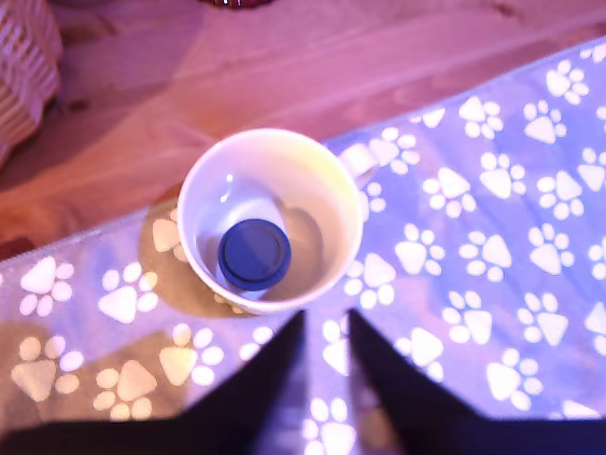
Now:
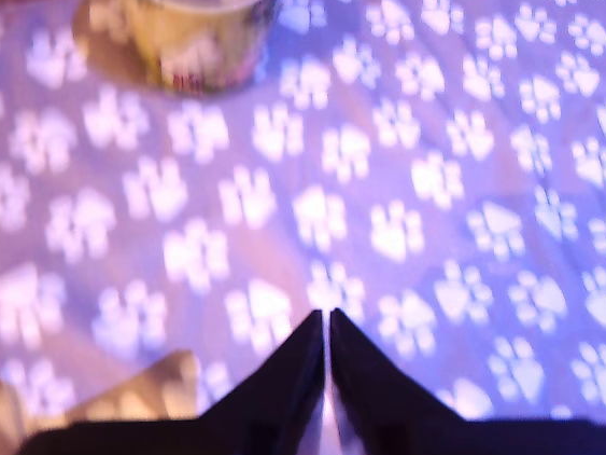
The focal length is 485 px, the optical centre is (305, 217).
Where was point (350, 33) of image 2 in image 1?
[409, 212]
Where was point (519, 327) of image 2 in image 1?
out of view
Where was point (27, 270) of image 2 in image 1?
out of view
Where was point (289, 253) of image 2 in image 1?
out of view
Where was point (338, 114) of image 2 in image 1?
[405, 312]
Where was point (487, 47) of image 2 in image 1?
[552, 206]
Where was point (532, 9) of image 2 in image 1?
[598, 148]
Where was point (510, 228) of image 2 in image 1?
hidden
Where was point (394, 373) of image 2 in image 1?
on the gripper
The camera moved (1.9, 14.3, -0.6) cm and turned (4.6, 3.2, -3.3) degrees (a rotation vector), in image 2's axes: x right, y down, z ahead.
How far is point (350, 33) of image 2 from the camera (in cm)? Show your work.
Same point in image 1: (409, 212)
Lens distortion: small
Without the rotation = (409, 212) rotated by (-4.6, -3.2, 3.3) degrees = (380, 256)
Shift in y = 256 - 33 = 223 px
Pixels from centre = 256 - 217 = 39 px
Depth = (focal length * move down - pixels from centre * move ahead) / shift = (485 * 14.3 - 39 * (-0.6)) / 223 = (6935.5 - (-23.4)) / 223 = 6958.9 / 223 = 31.2 cm
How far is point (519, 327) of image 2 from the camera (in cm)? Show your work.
Same point in image 1: out of view, so can't triangulate
Depth ~ 26.2 cm
